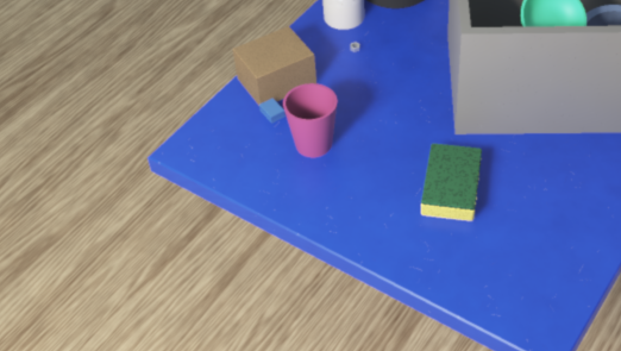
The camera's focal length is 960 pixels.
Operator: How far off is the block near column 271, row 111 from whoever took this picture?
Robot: 1.28 m.
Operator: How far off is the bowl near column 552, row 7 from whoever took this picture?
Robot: 1.19 m.
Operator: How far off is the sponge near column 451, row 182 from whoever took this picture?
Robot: 1.15 m.
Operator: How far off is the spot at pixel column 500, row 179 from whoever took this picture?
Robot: 1.19 m.
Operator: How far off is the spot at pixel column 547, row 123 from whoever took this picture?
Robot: 1.22 m.
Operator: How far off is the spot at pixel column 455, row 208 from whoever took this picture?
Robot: 1.14 m.
